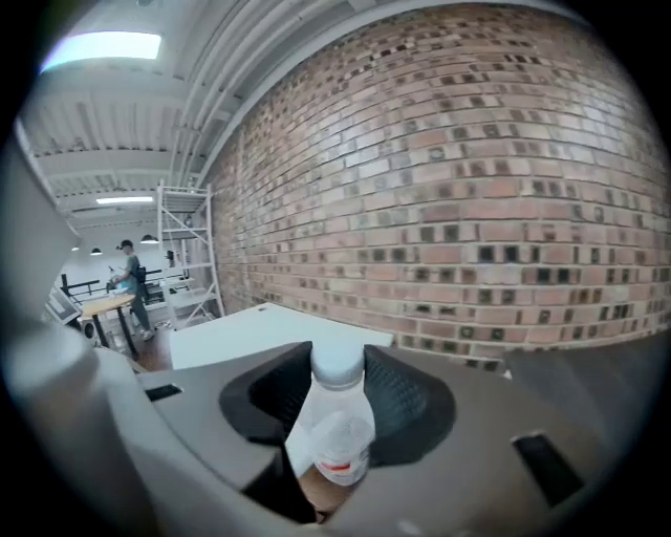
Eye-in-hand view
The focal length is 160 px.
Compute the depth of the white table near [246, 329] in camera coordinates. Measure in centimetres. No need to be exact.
62 cm
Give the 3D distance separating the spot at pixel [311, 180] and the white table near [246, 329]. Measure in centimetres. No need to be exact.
73 cm
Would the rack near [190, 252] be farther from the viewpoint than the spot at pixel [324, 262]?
yes
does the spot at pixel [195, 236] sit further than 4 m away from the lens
no
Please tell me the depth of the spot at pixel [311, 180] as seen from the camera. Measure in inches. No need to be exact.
26 in
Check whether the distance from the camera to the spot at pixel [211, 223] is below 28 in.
no
